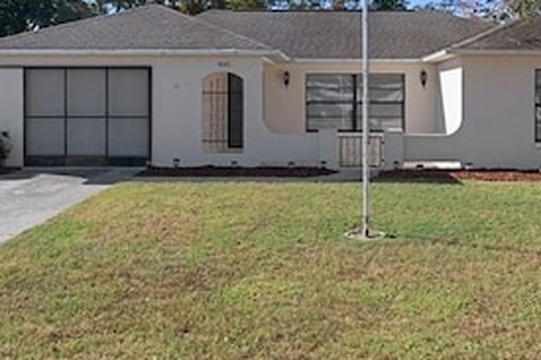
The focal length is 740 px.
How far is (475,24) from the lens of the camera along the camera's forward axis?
784 inches

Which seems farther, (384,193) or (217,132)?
(217,132)

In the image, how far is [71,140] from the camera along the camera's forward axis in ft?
56.7

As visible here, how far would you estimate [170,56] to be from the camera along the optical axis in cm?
1598

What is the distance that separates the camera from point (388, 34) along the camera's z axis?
19.7 meters

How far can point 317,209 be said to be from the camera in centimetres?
1073

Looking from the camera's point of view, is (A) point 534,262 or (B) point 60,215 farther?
(B) point 60,215

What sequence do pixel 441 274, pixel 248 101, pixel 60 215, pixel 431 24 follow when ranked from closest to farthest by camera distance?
pixel 441 274 < pixel 60 215 < pixel 248 101 < pixel 431 24

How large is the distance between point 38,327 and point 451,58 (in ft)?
42.4

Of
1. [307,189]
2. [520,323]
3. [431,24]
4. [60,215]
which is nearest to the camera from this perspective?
[520,323]

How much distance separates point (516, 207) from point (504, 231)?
1.93 metres

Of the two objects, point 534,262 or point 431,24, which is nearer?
point 534,262

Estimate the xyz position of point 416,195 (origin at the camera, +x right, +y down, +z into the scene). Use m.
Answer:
(2.40, 0.25, 12.09)

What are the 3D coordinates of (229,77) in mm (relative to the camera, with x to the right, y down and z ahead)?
(-1018, -2574, 18506)

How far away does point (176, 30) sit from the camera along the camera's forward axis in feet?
55.2

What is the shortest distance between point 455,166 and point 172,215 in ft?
26.0

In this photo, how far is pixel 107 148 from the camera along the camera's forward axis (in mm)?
17405

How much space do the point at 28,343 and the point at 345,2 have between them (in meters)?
36.3

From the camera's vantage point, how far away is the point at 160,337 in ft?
17.9

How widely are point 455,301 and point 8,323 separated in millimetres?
3520

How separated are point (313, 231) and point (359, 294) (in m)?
2.72

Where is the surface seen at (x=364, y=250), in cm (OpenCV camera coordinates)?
(104, 76, 814)

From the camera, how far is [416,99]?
18857 millimetres
